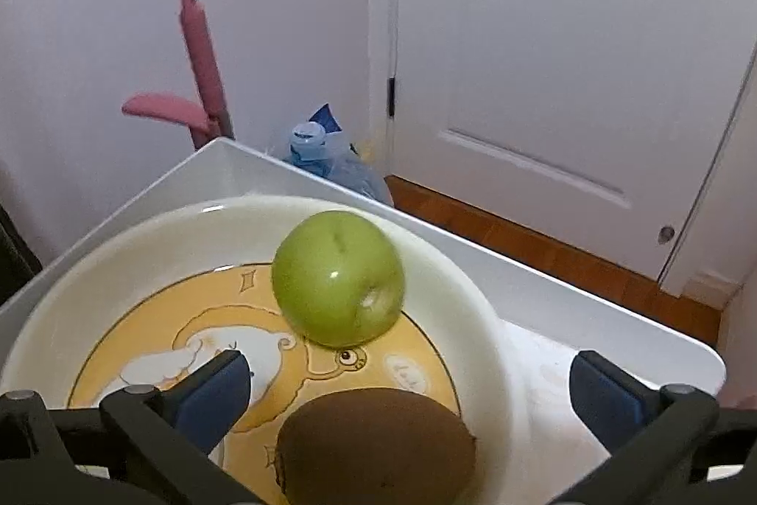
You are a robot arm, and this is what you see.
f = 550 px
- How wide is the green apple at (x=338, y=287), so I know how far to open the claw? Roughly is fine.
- about 2 in
